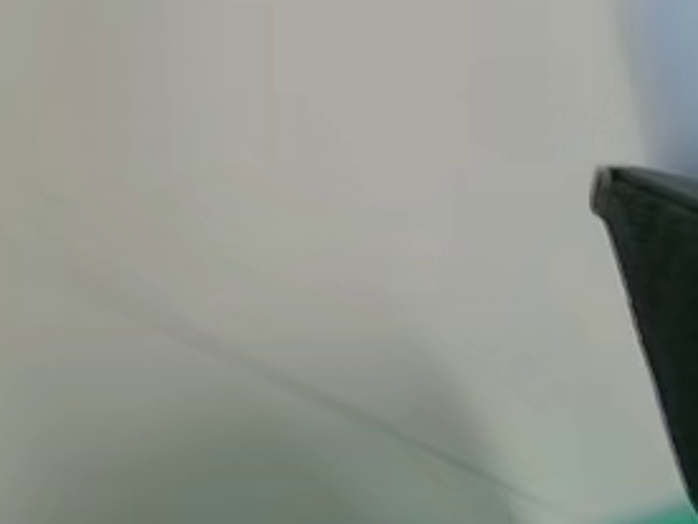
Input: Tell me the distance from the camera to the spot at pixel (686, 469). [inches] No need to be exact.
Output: 4 in or so.
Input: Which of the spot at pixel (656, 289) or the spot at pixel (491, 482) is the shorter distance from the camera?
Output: the spot at pixel (656, 289)
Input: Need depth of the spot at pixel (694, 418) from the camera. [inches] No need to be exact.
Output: Close to 4 in.
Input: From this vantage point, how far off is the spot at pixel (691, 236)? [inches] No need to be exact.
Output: 3 in or so.
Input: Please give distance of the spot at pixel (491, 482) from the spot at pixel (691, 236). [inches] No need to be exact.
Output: Around 11 in.
